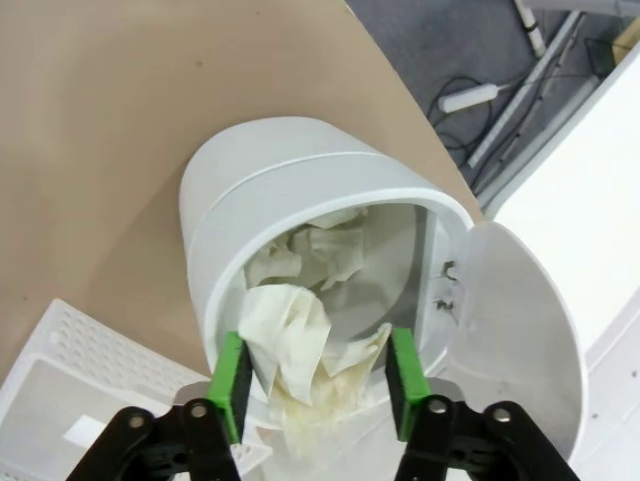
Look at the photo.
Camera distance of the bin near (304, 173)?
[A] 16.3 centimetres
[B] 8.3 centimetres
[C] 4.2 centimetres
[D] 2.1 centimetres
[A]
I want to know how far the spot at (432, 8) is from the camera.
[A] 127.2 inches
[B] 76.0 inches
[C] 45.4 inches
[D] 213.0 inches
[C]
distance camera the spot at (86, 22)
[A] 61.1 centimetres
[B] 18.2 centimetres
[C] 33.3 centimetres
[B]
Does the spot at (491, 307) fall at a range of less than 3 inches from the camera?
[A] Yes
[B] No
[B]
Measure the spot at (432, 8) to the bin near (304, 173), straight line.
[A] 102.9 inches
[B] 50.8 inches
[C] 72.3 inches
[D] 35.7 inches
[B]
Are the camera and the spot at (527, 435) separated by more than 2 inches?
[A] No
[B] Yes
[B]
